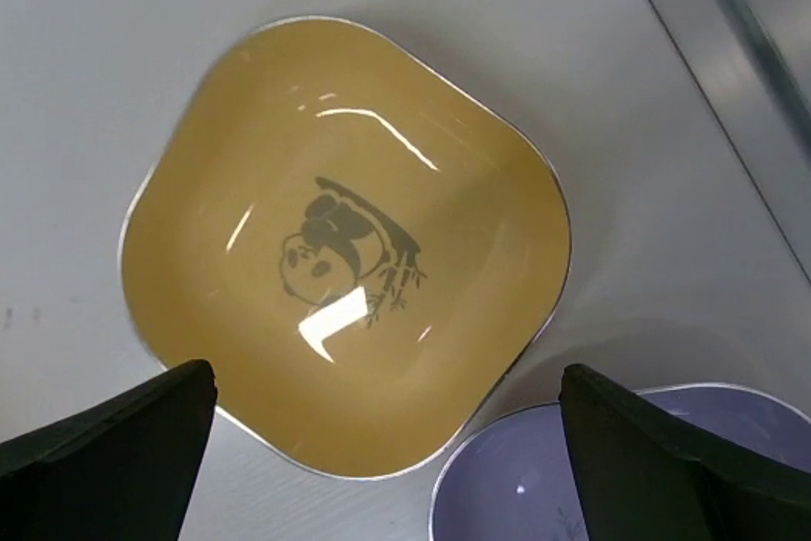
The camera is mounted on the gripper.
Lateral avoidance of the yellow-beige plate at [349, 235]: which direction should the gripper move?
right

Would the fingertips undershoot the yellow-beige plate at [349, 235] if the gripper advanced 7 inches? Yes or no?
no

